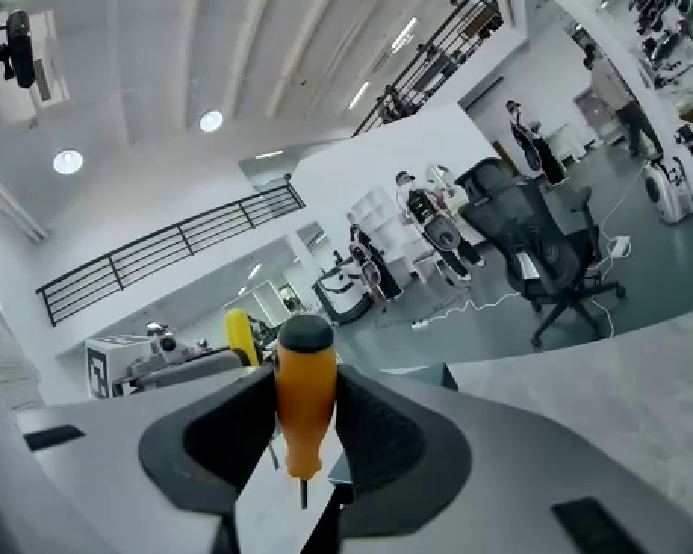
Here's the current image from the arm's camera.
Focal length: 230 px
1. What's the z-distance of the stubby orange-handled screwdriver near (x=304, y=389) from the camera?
9.0 centimetres
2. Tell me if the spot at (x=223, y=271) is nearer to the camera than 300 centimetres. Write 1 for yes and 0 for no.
0
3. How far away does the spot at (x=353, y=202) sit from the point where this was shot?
455.1 centimetres
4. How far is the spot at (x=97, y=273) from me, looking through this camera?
268.5 centimetres
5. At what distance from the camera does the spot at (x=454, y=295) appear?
286.6 centimetres
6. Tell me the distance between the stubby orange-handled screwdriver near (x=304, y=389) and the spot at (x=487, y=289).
286.6 centimetres
